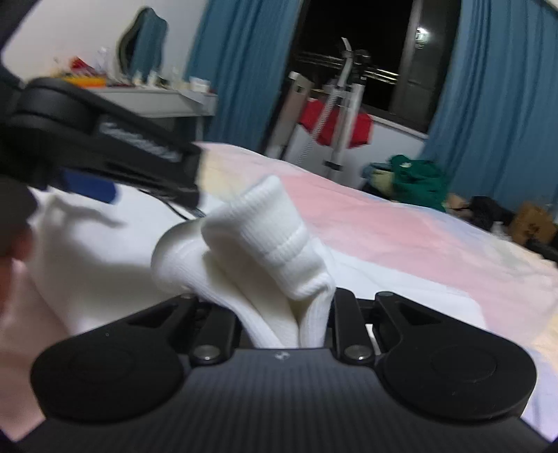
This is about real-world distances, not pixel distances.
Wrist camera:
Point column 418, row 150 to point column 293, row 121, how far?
3.1 ft
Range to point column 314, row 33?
6.0 ft
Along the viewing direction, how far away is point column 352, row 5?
5.1 ft
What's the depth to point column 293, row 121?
4.5 ft
